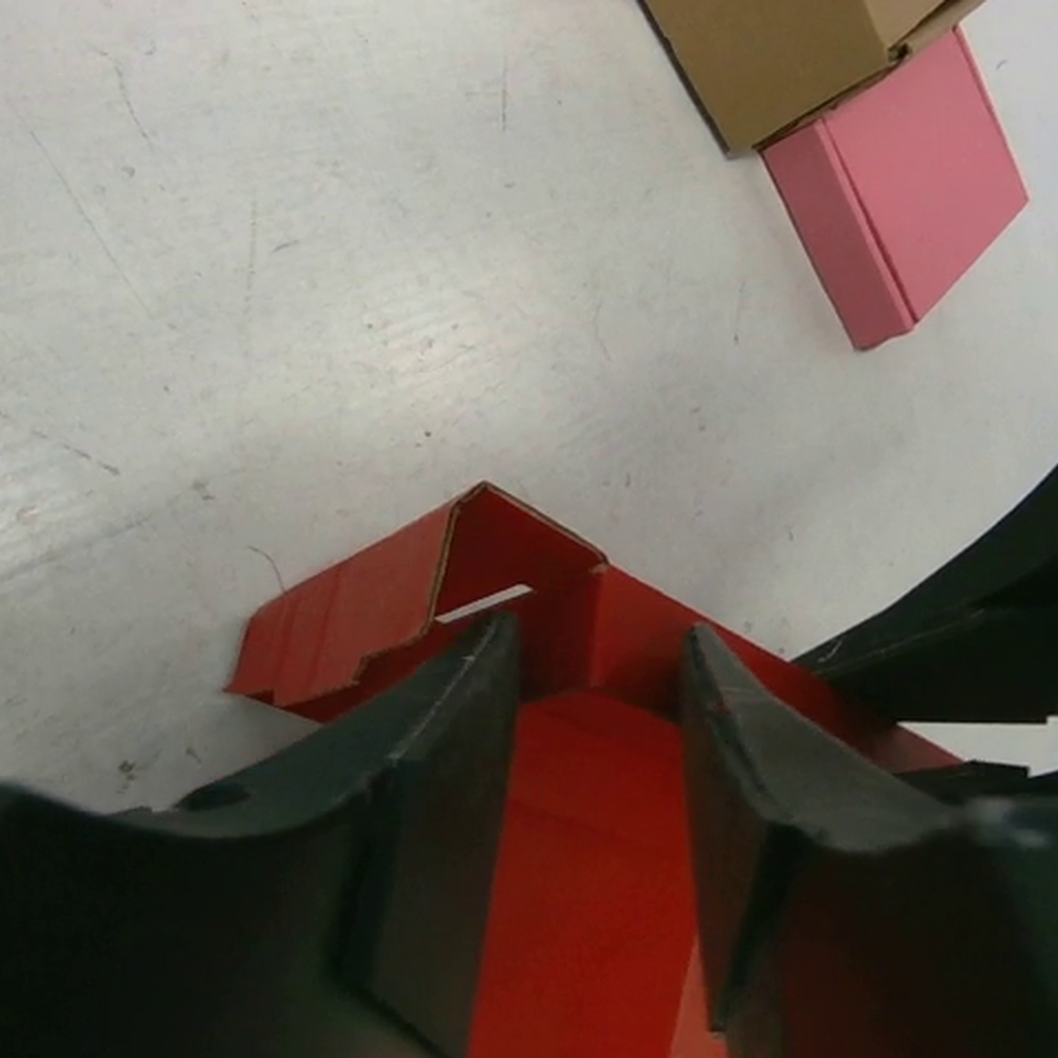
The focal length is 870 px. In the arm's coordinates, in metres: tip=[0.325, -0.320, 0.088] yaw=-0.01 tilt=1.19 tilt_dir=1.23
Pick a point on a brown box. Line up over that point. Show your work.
Brown box: at (763, 65)
Where the gripper would land: (594, 638)
Error right in the picture ≈ 0.088 m
Error up in the picture ≈ 0.183 m
Picture right, in the arm's axes = (cos(yaw), sin(yaw)) = (cos(-0.01), sin(-0.01)) = (1.000, -0.010)
Picture up, in the arm's axes = (-sin(yaw), cos(yaw)) = (0.010, 1.000)
Move = error right × picture right + error up × picture up = 0.088 × (1.000, -0.010) + 0.183 × (0.010, 1.000) = (0.090, 0.182) m
New position = tip + move = (0.325, -0.320) + (0.090, 0.182) = (0.415, -0.138) m
Distance to move = √(0.090² + 0.182²) = 0.203 m
Lined up before moving (within 0.02 m)? 0.203 ≥ 0.02, so no
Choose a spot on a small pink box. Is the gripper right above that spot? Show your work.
Small pink box: at (900, 186)
Where the gripper would land: (594, 638)
Error right in the picture ≈ 0.161 m
Error up in the picture ≈ 0.173 m
Picture right, in the arm's axes = (cos(yaw), sin(yaw)) = (cos(-0.01), sin(-0.01)) = (1.000, -0.010)
Picture up, in the arm's axes = (-sin(yaw), cos(yaw)) = (0.010, 1.000)
Move = error right × picture right + error up × picture up = 0.161 × (1.000, -0.010) + 0.173 × (0.010, 1.000) = (0.163, 0.171) m
New position = tip + move = (0.325, -0.320) + (0.163, 0.171) = (0.488, -0.149) m
Distance to move = √(0.163² + 0.171²) = 0.236 m
Lined up (within 0.02 m)? 0.236 ≥ 0.02, so no
